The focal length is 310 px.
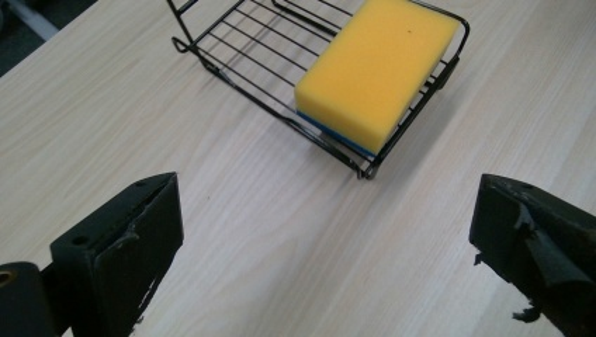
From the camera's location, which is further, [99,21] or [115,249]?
[99,21]

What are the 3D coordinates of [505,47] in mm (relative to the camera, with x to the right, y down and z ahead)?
(193, -114, 282)

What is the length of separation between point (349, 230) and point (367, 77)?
112mm

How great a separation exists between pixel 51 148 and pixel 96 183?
6.6 centimetres

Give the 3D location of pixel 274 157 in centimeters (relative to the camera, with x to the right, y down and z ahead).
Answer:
(-2.0, -0.9, 26.1)

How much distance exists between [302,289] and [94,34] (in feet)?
1.16

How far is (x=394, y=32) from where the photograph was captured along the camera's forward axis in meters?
0.22

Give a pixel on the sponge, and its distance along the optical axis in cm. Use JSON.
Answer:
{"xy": [376, 66], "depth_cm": 20.7}

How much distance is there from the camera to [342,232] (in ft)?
0.76

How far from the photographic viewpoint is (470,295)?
208 mm

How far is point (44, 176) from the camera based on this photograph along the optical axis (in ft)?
0.90

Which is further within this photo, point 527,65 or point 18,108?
point 18,108

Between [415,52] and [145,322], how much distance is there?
0.894 ft

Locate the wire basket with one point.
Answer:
(232,58)

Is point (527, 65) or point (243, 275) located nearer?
point (243, 275)

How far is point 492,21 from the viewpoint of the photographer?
29.4 centimetres

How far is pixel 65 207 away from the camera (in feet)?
0.86

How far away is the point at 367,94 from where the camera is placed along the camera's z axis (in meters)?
0.20

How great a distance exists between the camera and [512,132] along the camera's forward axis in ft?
0.82
